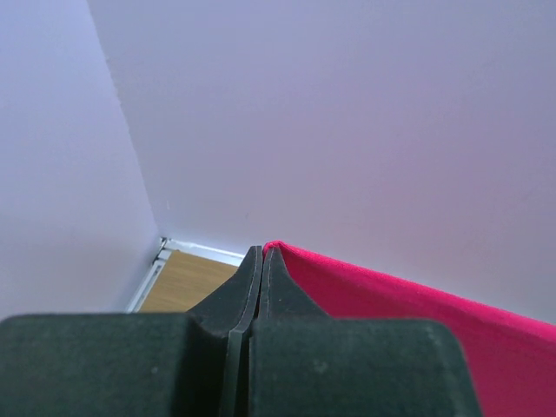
Of point (373, 31) and point (446, 125), the one sitting further away is point (446, 125).
Point (409, 161) and point (436, 274) are 29.3 cm apart.
Going straight from point (182, 69) to point (446, 125) covers 37.6 cm.
Point (426, 56) sits 40.1 cm from the camera.
The camera is separated from point (409, 161) by 51.0 cm.
Relative to the camera, point (182, 69) sits at a depth of 48.5 cm.
